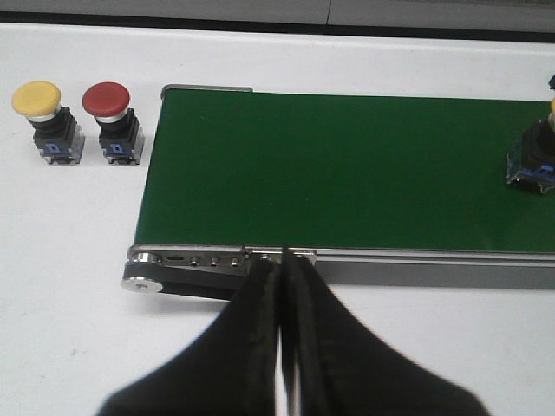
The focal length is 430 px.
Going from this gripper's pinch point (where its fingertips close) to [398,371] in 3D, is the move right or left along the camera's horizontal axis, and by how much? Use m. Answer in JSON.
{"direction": "right", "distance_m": 0.017}

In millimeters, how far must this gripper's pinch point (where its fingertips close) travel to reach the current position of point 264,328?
41

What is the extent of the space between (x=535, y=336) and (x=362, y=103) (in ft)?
0.779

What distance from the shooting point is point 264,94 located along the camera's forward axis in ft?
1.245

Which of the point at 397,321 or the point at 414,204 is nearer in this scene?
the point at 414,204

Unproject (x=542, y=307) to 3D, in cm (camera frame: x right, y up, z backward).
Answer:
(22.1, -9.8, -36.1)

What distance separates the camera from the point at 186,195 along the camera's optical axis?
12.65 inches

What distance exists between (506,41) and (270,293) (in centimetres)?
57.6

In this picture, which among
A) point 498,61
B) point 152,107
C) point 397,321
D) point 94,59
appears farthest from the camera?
point 498,61

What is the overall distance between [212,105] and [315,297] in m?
0.305

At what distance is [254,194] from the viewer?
32.4cm

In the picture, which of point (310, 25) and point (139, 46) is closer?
point (139, 46)

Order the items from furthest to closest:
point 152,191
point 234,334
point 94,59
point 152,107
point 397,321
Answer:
point 94,59, point 152,107, point 397,321, point 152,191, point 234,334

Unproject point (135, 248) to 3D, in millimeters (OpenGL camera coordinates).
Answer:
(-97, -39, -293)

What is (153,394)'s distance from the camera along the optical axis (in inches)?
2.13

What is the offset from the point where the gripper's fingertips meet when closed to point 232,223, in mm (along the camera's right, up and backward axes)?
(-33, 9, -193)

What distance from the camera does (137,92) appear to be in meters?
0.466

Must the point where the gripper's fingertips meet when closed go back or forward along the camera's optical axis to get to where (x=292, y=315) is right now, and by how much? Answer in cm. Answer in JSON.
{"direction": "back", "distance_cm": 2.6}

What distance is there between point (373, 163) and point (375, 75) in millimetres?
194

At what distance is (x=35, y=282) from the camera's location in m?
0.349

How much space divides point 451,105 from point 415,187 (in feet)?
0.329

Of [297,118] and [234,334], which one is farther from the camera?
[297,118]

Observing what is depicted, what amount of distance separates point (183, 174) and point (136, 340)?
132 mm

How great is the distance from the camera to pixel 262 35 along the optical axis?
0.525m

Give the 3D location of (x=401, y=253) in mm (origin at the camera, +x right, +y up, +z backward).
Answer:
(88, -45, -306)

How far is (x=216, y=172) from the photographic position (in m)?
0.334

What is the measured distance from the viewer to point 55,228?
0.376 meters
